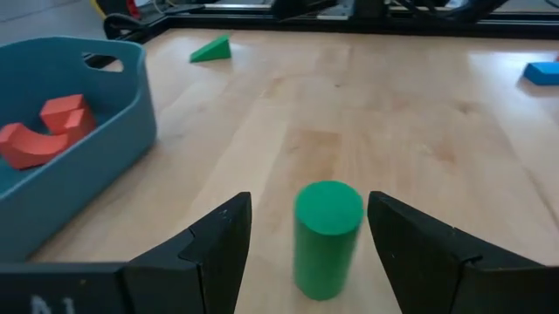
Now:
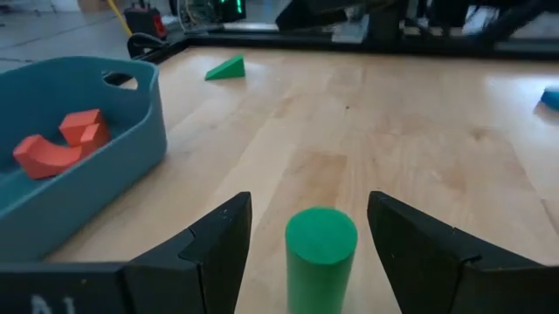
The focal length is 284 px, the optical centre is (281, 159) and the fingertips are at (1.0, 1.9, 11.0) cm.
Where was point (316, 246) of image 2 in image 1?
[324, 217]
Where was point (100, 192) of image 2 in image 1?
[92, 180]
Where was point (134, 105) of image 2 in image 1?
[120, 89]
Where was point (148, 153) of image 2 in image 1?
[138, 138]
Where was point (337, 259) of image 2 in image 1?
[345, 230]
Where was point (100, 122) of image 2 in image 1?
[84, 107]
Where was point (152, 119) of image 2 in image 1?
[141, 103]
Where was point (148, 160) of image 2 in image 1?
[139, 145]
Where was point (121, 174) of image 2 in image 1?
[113, 160]
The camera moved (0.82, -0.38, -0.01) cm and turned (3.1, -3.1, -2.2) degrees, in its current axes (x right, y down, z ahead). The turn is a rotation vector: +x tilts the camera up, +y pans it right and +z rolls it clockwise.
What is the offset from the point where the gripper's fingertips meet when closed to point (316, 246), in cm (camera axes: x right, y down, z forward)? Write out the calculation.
Same point in image 1: (324, 217)
Lens distortion: small
Corrected for the turn = (324, 217) rotated by (-3.1, 3.1, 2.2) degrees = (338, 236)
Parallax in x = 338 - 316 = 22 px
Pixels from centre = 338 - 281 = 57 px
Depth = (focal length * move right - pixels from centre * move ahead) / parallax = (284 * 0.82 - 57 * (-0.01)) / 22 = (232.88 - (-0.57)) / 22 = 233.45 / 22 = 10.6 cm
Right of the camera = (x - centre x) * depth / focal length = (316 - 281) * 10.6 / 284 = 1.3 cm
Down from the camera = (y - centre y) * depth / focal length = (246 - 159) * 10.6 / 284 = 3.2 cm
Offset = (right, down, depth) - fingertips = (1.3, 3.2, 10.6) - (1.0, 1.9, 11.0) = (0.3, 1.3, -0.4) cm
Between the fingers? maybe
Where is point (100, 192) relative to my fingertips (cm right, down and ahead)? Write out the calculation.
Same point in image 1: (92, 180)
Lens distortion: small
Corrected for the turn = (92, 180) rotated by (-3.1, 3.1, 2.2) degrees = (112, 188)
Parallax in x = 112 - 100 = 12 px
Pixels from centre = 112 - 281 = -169 px
Depth = (focal length * move right - pixels from centre * move ahead) / parallax = (284 * 0.82 - (-169) * (-0.01)) / 12 = (232.88 - 1.69) / 12 = 231.19 / 12 = 19.3 cm
Right of the camera ≈ -12.5 cm
Down from the camera ≈ 2.2 cm
Offset = (right, down, depth) - fingertips = (-12.5, 2.2, 19.3) - (1.0, 1.9, 11.0) = (-13.5, 0.3, 8.3) cm
Between the fingers? no
